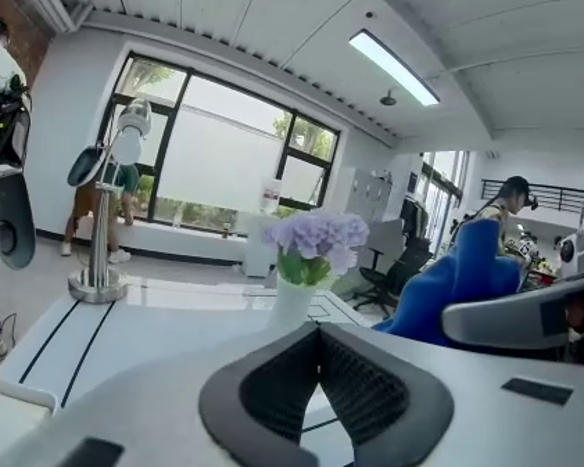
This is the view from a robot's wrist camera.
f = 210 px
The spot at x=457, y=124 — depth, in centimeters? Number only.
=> 231.9
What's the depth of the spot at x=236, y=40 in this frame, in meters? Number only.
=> 2.020
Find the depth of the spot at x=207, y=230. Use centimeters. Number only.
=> 305.8
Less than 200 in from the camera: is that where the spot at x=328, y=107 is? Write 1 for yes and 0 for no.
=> 1
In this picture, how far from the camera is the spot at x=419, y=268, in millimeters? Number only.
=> 2330
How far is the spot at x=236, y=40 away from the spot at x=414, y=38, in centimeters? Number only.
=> 207.3
